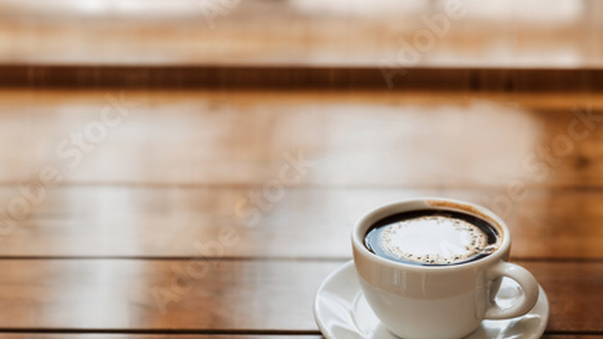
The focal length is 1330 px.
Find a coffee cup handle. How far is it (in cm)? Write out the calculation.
Pixel: (523, 296)
Edge pixels: (505, 318), (522, 267)
Apparent size = √((522 − 505)² + (318 − 267)²) = 54 px
Actual size ≈ 3.1 cm
Distance from the camera = focal length × actual size ÷ apparent size = 1330 × 3.1 ÷ 54 = 76.4 cm
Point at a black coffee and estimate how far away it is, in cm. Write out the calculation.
Pixel: (432, 238)
Edge pixels: (364, 238), (499, 238)
Apparent size = 499 − 364 = 135 px
Actual size ≈ 8.4 cm
Distance from the camera = focal length × actual size ÷ apparent size = 1330 × 8.4 ÷ 135 = 82.8 cm
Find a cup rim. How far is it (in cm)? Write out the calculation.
Pixel: (428, 206)
Edge pixels: (353, 228), (509, 231)
Apparent size = √((509 − 353)² + (231 − 228)²) = 156 px
Actual size ≈ 9.9 cm
Distance from the camera = focal length × actual size ÷ apparent size = 1330 × 9.9 ÷ 156 = 84.4 cm
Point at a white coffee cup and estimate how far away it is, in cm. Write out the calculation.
Pixel: (439, 284)
Edge pixels: (356, 267), (537, 296)
Apparent size = √((537 − 356)² + (296 − 267)²) = 183 px
Actual size ≈ 10.8 cm
Distance from the camera = focal length × actual size ÷ apparent size = 1330 × 10.8 ÷ 183 = 78.5 cm
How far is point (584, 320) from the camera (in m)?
0.847
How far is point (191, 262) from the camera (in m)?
0.930
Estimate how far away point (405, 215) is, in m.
0.856
